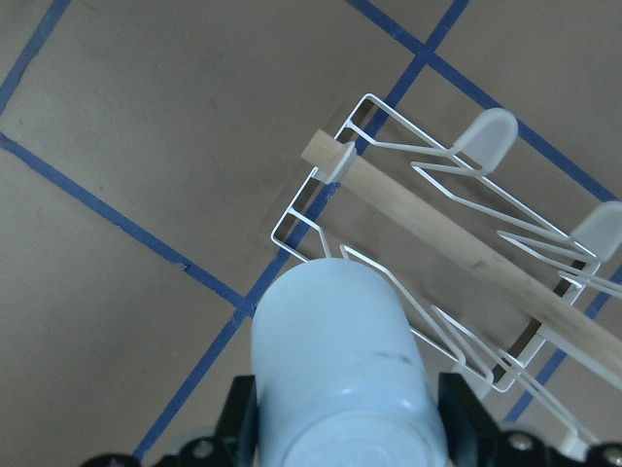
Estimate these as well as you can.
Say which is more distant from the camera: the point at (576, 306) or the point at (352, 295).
the point at (576, 306)
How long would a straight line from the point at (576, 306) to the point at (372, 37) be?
27.0 cm
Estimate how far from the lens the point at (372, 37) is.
33.8 cm
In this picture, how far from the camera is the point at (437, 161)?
34.9 cm
